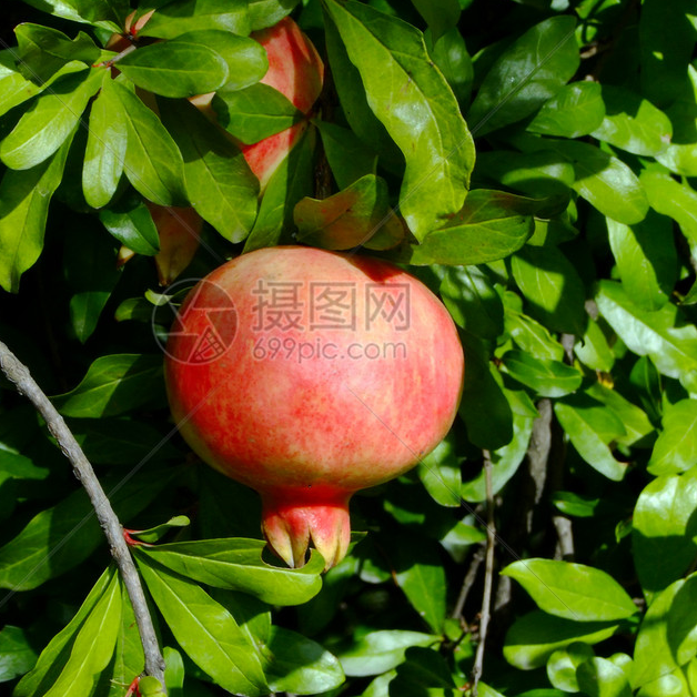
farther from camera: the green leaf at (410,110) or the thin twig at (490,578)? My answer is the thin twig.
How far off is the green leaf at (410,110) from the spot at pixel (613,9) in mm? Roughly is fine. Roughly 179 mm in a straight line.
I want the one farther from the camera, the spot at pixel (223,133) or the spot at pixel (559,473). The spot at pixel (559,473) is the farther one.
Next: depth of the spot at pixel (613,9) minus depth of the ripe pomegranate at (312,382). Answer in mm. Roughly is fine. Close to 155 mm.
